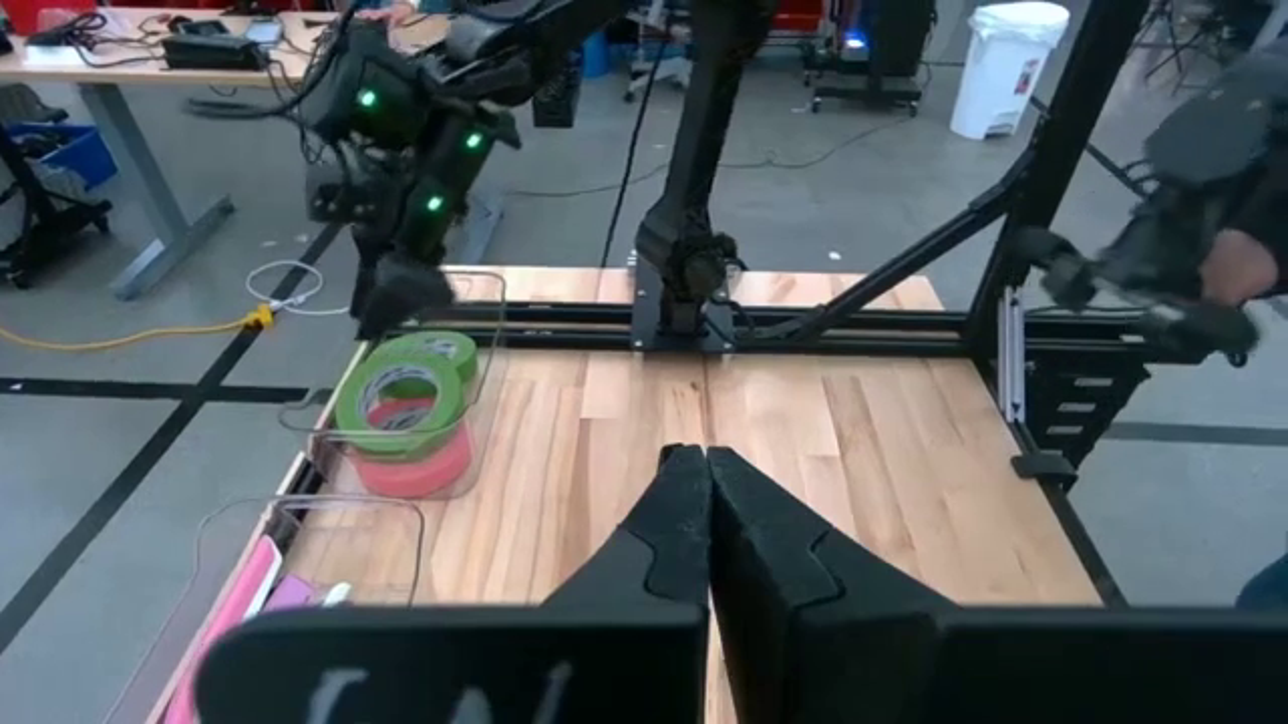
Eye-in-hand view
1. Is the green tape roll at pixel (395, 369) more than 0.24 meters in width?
No
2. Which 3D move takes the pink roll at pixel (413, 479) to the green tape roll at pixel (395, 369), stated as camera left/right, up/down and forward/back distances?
Left 0.040 meters, then up 0.106 meters, then forward 0.059 meters
